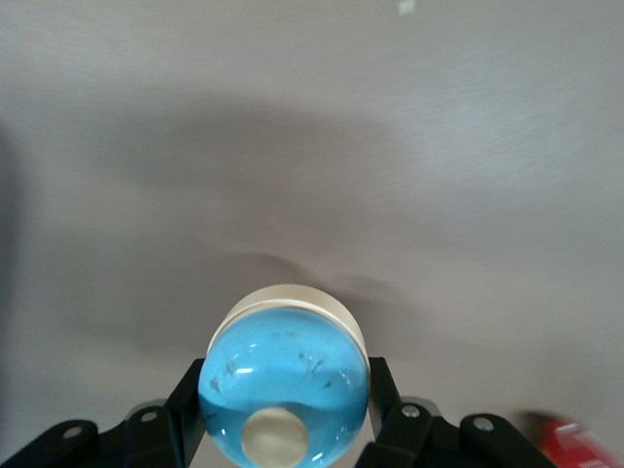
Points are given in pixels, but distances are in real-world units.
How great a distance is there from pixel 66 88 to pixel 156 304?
10.7 centimetres

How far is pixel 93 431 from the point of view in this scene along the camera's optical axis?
10.4 centimetres

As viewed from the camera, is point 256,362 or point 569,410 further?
point 569,410

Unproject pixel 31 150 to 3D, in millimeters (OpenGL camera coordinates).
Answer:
(-131, 39, -173)

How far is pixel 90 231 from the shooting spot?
181 millimetres

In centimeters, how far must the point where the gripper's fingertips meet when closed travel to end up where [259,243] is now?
6.0

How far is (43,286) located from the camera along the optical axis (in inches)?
7.48

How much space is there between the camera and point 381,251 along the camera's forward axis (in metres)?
0.175

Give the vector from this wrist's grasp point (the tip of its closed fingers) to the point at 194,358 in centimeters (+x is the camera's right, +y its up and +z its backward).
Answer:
(-5.1, -0.4, -3.1)

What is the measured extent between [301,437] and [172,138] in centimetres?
13.2

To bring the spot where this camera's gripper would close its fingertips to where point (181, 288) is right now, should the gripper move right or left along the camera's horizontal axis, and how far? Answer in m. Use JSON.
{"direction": "left", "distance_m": 0.055}

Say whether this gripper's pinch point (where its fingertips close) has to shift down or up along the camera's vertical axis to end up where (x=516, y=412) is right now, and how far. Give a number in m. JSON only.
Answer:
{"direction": "down", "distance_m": 0.032}

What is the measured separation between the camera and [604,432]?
195mm

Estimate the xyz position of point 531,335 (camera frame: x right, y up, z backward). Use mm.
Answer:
(106, -49, -183)

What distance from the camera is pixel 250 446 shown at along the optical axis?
109mm

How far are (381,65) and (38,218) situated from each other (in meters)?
0.175

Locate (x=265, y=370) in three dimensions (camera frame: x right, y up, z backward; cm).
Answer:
(-1.5, -4.0, -11.2)

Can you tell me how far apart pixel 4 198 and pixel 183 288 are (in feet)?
0.313

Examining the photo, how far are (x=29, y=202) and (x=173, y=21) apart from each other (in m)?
0.109

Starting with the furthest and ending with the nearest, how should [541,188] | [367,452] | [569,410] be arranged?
[569,410]
[541,188]
[367,452]

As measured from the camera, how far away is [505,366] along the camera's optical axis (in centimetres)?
18.7

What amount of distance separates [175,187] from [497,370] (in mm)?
180

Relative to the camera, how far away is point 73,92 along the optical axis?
0.542ft

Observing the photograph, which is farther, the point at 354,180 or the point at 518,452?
the point at 354,180

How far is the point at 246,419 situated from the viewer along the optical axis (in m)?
0.113

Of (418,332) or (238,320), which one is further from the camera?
(418,332)

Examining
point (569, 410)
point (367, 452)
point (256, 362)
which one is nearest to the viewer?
point (367, 452)
